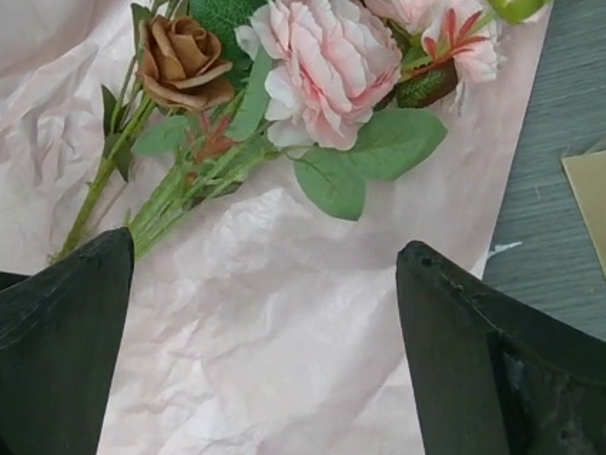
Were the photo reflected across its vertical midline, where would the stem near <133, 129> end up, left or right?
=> right
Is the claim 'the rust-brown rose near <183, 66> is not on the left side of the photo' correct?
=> no
